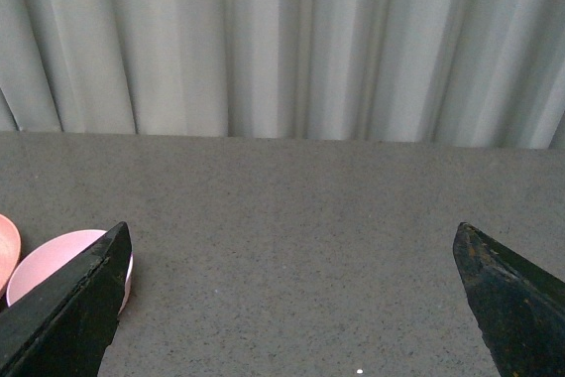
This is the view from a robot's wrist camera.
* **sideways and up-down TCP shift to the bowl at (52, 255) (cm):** left: 23, down: 25
